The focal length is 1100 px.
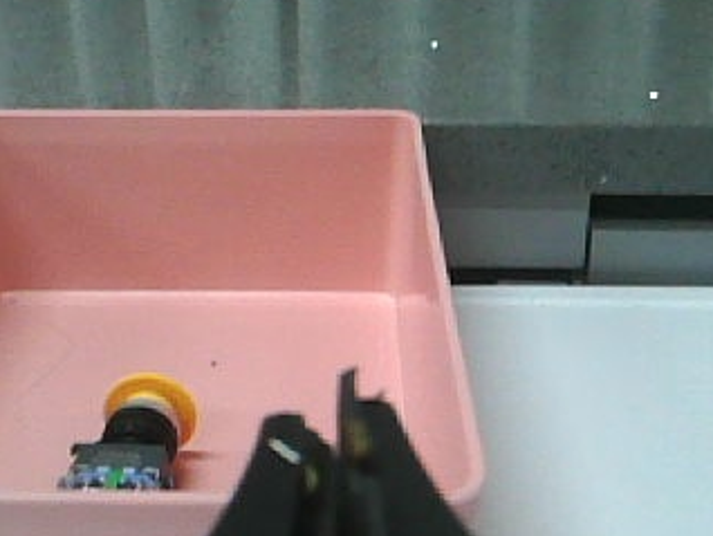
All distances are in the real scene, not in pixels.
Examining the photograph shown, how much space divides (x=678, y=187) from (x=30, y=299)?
0.351 meters

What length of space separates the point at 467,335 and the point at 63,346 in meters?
0.202

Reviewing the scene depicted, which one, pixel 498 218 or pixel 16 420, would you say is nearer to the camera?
pixel 16 420

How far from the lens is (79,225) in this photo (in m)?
0.578

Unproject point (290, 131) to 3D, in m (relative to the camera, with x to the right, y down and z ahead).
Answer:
(-0.034, -0.069, 0.556)

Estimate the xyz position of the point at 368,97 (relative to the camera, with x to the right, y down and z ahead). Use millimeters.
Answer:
(7, -97, 622)

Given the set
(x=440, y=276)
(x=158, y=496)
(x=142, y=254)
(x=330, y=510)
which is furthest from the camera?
(x=142, y=254)

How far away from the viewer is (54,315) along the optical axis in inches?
22.56

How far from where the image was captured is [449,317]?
356 mm

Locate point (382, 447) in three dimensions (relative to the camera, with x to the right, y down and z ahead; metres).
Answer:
(0.002, 0.016, 0.103)

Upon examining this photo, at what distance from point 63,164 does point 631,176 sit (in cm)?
29.8

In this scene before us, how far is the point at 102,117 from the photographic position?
0.551m

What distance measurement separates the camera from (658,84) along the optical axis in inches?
25.50

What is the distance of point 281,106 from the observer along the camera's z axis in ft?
1.996

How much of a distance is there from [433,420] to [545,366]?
0.587ft

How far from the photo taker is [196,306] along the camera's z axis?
58.5cm

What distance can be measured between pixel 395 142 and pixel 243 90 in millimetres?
120

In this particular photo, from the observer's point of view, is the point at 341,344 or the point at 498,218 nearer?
the point at 341,344

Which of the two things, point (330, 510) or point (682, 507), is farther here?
point (682, 507)

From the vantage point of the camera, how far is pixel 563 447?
483 mm

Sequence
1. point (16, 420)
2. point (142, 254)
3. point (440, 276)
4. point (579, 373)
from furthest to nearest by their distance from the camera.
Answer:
point (142, 254) → point (579, 373) → point (16, 420) → point (440, 276)

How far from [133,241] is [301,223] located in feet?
0.296

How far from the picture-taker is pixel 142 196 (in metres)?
0.570
